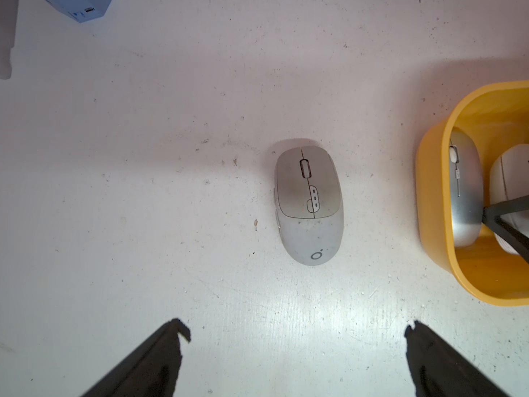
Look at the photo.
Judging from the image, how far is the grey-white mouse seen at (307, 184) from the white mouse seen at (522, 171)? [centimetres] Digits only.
19.8
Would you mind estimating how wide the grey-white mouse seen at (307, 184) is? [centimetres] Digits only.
6.0
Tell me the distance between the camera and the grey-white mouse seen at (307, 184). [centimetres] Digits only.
21.9
